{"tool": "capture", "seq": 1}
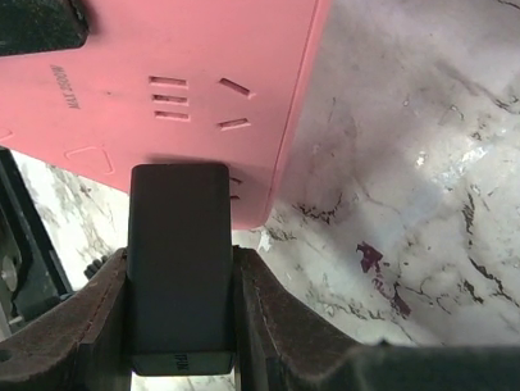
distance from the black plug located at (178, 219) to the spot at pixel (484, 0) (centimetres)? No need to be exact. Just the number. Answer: 9
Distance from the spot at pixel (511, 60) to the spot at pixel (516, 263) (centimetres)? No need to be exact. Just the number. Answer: 5
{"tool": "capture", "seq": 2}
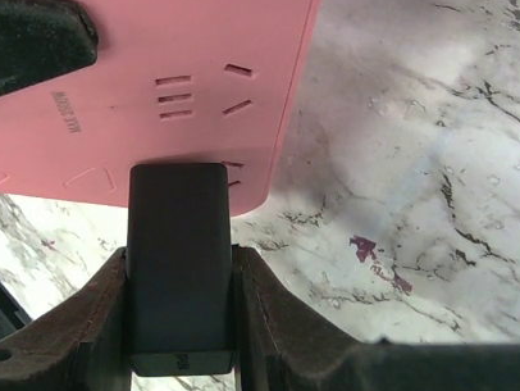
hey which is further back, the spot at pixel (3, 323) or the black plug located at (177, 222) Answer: spot at pixel (3, 323)
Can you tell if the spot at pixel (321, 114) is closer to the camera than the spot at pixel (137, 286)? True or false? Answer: false
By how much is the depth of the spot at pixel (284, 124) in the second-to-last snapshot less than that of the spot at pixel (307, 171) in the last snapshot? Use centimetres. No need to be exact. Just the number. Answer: 7
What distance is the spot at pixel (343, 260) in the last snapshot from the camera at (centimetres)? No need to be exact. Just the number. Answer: 18
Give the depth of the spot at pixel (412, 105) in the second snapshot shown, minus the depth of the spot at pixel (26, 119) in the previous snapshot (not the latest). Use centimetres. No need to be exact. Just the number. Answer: 3
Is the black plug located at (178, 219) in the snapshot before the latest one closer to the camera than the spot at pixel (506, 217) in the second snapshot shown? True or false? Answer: true
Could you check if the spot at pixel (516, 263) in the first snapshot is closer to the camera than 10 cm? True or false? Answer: false
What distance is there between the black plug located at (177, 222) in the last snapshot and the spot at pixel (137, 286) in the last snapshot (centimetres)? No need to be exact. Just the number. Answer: 2
